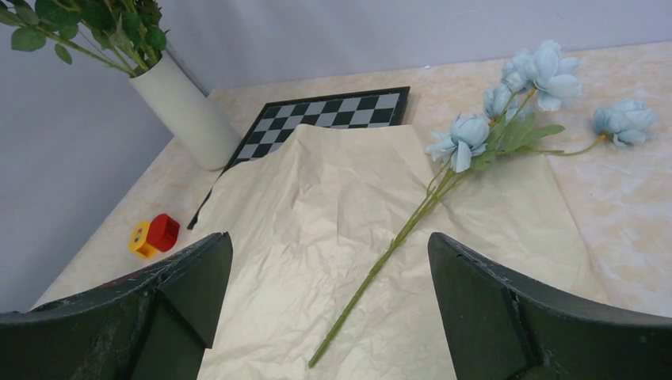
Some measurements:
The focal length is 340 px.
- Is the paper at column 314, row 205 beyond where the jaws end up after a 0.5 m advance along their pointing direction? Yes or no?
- No.
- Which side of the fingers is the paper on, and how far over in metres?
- 0.025 m to the left.
